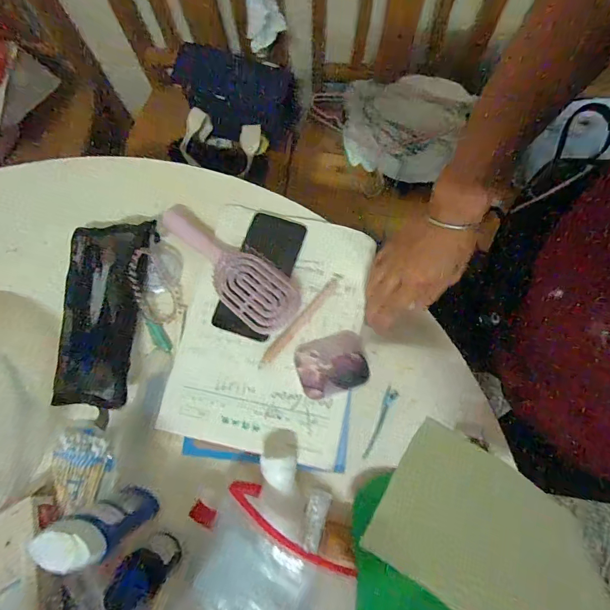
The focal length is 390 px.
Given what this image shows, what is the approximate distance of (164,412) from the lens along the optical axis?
43.8cm

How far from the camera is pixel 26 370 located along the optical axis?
47.0 cm

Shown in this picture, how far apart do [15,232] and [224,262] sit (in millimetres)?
298

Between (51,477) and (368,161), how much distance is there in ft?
2.618

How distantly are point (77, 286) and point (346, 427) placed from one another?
1.195 feet

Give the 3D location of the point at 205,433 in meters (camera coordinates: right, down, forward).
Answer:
(-0.112, 0.145, 0.437)

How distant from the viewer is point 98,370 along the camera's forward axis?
17.45 inches

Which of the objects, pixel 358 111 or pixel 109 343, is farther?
pixel 358 111

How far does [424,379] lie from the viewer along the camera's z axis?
47.2 cm

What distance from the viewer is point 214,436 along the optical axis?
1.434ft

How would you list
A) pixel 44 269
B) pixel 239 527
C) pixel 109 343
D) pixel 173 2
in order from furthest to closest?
pixel 173 2, pixel 44 269, pixel 109 343, pixel 239 527

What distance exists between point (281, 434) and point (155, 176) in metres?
0.380

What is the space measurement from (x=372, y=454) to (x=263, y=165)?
0.674 meters

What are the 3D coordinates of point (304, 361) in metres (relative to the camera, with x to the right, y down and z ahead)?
(-0.001, 0.065, 0.449)

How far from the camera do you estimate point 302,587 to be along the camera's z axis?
38.3 centimetres

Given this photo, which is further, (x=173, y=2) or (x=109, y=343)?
(x=173, y=2)

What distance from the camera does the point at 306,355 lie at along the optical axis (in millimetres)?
451

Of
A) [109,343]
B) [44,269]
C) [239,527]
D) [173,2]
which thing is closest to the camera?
[239,527]

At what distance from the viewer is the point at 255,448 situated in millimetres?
435

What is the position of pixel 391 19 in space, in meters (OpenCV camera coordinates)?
(0.173, -0.568, 0.768)

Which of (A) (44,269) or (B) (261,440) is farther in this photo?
(A) (44,269)

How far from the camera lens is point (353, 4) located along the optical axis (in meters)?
0.749

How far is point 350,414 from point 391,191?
1.921 ft
